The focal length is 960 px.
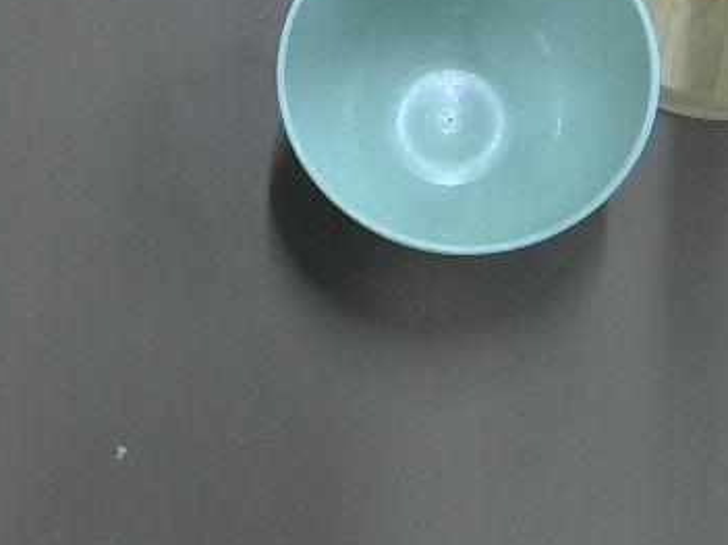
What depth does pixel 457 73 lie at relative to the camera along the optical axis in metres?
0.40

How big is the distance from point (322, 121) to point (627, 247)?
133mm

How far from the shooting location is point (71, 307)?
0.39 metres

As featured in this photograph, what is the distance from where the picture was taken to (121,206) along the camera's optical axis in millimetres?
396

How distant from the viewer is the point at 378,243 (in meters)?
0.39

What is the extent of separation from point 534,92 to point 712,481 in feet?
0.55

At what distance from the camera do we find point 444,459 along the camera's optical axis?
14.93 inches

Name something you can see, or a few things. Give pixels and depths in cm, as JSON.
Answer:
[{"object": "green bowl", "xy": [467, 71], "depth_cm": 39.8}]

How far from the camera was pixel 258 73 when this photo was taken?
40.7 cm

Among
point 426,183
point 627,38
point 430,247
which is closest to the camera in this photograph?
point 430,247

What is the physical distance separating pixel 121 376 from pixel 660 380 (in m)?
0.21

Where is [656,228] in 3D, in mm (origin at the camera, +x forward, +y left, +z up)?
(396, -116, 17)

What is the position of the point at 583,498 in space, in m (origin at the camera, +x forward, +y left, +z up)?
(0.377, -0.084, -0.087)

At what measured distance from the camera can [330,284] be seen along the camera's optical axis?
39.1cm

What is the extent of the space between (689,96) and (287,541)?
23.8cm

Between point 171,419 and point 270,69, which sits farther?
point 270,69

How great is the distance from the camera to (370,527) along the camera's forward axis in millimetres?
374

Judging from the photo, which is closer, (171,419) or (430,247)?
(430,247)
